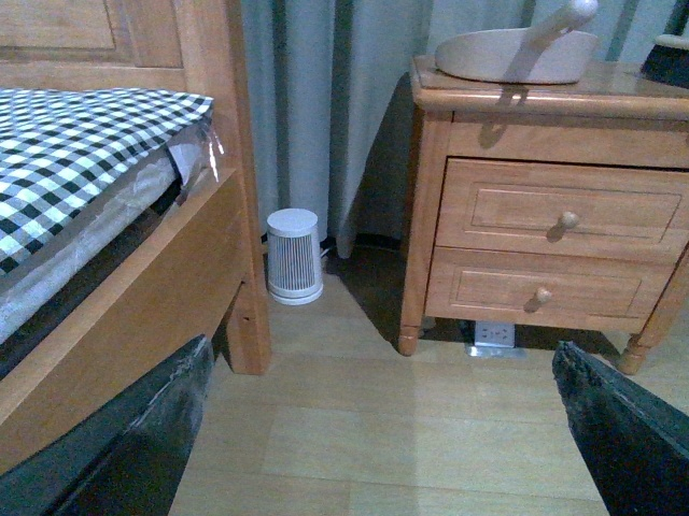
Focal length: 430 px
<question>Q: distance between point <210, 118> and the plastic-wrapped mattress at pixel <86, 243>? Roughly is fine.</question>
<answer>26cm</answer>
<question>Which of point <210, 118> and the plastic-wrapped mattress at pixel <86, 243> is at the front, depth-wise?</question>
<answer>the plastic-wrapped mattress at pixel <86, 243></answer>
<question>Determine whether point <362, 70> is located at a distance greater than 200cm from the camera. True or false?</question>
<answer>false</answer>
